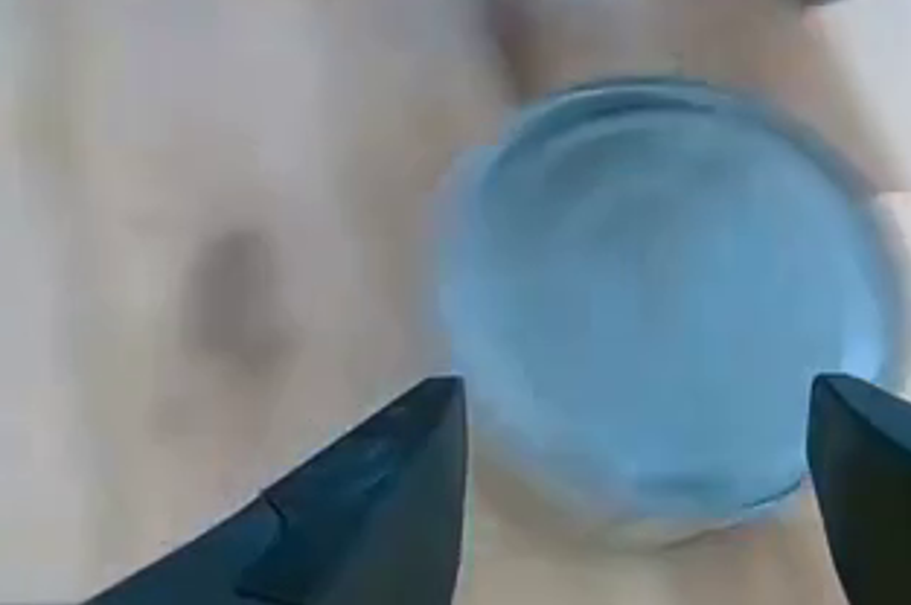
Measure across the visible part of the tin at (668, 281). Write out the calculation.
Physical size ≈ 8.4 cm
Edge pixels: (606, 82), (744, 520)
Apparent size = √((744 − 606)² + (520 − 82)²) = 459 px
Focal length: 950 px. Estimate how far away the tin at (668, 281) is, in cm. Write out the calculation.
Depth = focal length × physical size ÷ apparent size = 950 × 8.4 ÷ 459 = 17.4 cm
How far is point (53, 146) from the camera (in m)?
0.20
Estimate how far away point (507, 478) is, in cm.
17.9
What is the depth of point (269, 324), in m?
0.19
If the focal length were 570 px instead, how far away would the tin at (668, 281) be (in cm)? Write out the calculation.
Depth = focal length × physical size ÷ apparent size = 570 × 8.4 ÷ 459 = 10.4 cm
